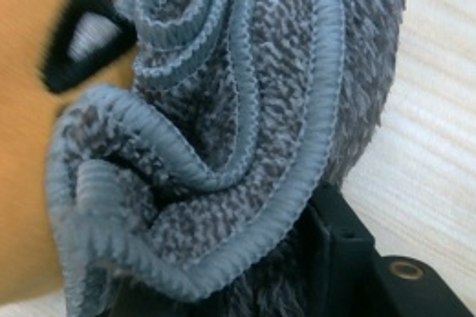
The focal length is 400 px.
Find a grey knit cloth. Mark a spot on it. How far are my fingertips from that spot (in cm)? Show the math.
Where the fingertips would meet: at (253, 211), depth ≈ 11.2 cm
Grey knit cloth: at (193, 158), depth ≈ 8.1 cm
Ahead = object depth - fingertip depth = 8.1 - 11.2 = -3.1 cm
Right of the fingertips ≈ -1.5 cm
Down from the fingertips ≈ -1.3 cm
Straight-line distance = √(ahead² + right² + down²) = √((-3.1)² + (-1.5)² + (-1.3)²) = 3.7 cm
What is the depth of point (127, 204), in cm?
7.9
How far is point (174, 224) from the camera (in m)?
0.08
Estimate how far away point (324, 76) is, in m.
0.09
